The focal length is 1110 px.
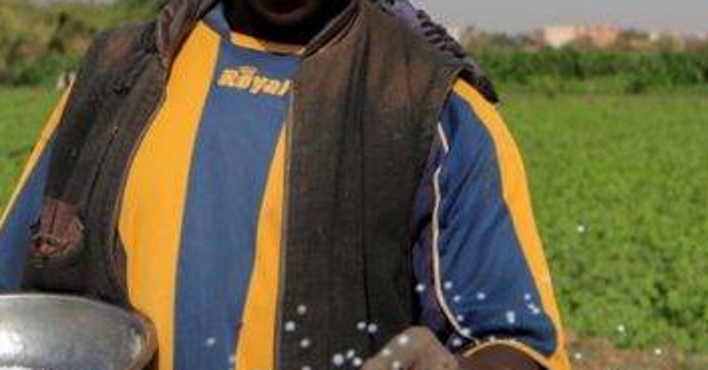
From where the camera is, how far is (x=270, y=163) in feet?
5.45

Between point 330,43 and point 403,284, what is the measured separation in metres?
0.38

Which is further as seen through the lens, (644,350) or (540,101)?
(540,101)

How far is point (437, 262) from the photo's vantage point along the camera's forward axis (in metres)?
1.65

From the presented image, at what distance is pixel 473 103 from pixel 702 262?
838 cm

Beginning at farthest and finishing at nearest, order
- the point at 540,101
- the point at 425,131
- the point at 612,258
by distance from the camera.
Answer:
the point at 540,101 → the point at 612,258 → the point at 425,131

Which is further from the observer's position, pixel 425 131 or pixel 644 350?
pixel 644 350

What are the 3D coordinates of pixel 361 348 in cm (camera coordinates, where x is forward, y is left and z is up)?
(166, -1, -24)

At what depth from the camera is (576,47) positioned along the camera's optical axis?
48868 mm

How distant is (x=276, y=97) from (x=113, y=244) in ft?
1.14

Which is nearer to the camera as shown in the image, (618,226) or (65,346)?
(65,346)

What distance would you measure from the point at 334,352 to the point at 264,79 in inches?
16.9

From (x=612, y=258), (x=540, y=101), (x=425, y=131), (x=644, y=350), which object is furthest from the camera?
(x=540, y=101)

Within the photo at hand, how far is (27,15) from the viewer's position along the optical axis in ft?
143

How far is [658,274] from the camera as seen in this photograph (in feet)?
29.8

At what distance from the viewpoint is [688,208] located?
12.6 m

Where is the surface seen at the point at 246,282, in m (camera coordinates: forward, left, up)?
(1.65, 0.16, -0.14)

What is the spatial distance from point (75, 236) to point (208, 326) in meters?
0.28

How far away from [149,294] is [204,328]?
0.35 ft

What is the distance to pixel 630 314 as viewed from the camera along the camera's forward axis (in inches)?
311

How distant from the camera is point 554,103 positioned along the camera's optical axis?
3344 centimetres

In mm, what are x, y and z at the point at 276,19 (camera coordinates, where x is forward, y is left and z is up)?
(1702, 120, 256)

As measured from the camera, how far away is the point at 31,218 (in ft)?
6.23
